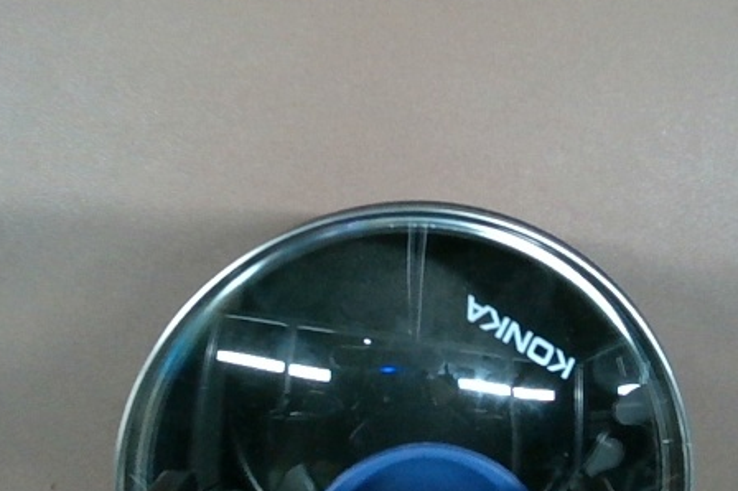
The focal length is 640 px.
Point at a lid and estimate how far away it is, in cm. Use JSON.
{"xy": [386, 327], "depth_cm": 19.2}
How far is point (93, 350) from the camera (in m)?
0.264
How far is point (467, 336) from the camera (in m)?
0.192
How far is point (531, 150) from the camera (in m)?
0.269
